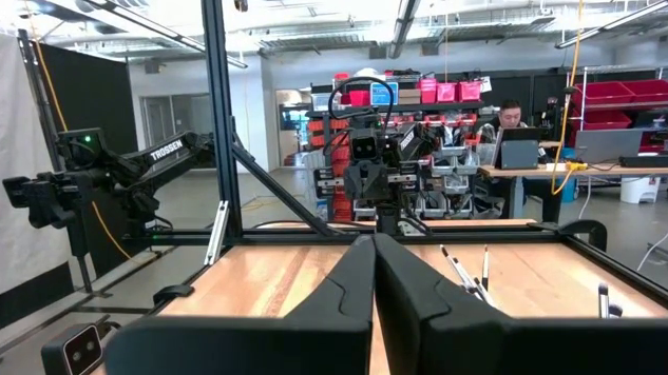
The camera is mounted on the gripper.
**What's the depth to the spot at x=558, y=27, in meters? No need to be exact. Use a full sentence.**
The camera is separated from the spot at x=558, y=27 by 4.32 m.

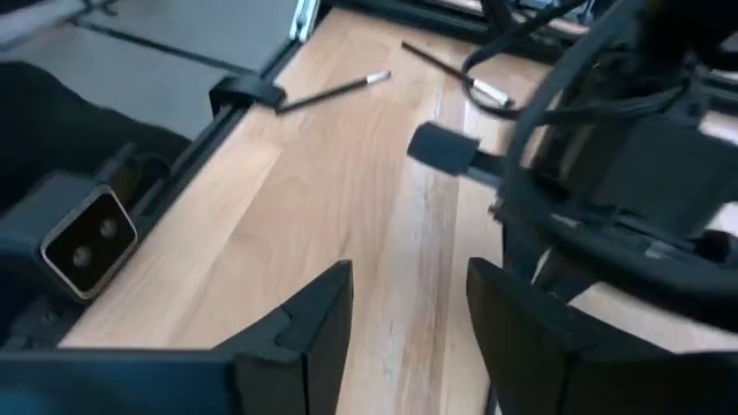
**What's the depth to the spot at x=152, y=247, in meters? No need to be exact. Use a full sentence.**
The camera is separated from the spot at x=152, y=247 by 0.22 m.

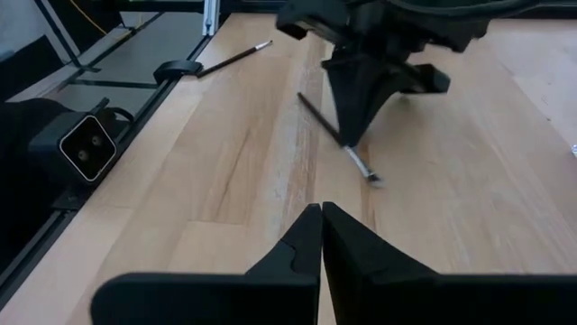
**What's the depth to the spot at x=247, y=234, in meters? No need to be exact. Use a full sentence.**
The camera is separated from the spot at x=247, y=234 by 0.22 m.

